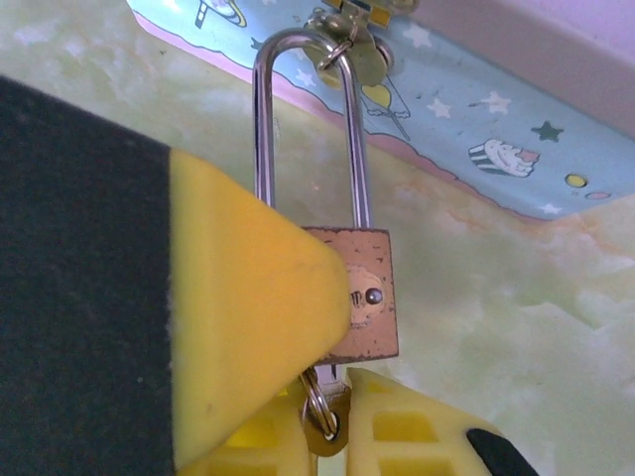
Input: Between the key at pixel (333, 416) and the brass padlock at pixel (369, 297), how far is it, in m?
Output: 0.024
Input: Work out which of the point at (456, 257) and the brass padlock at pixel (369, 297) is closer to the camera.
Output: brass padlock at pixel (369, 297)
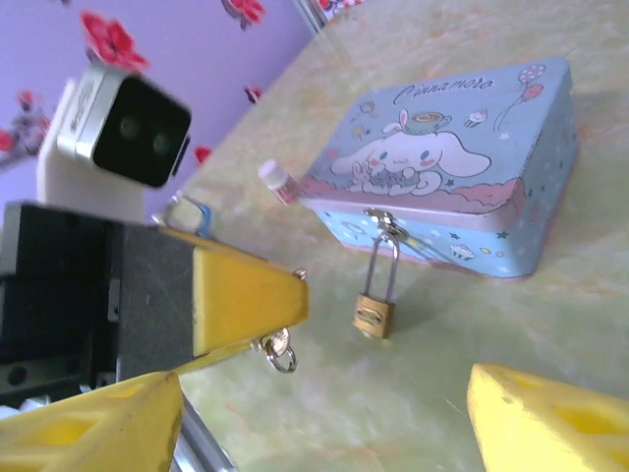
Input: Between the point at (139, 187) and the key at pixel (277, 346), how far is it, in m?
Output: 0.101
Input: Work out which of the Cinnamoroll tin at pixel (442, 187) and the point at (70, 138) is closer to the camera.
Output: point at (70, 138)
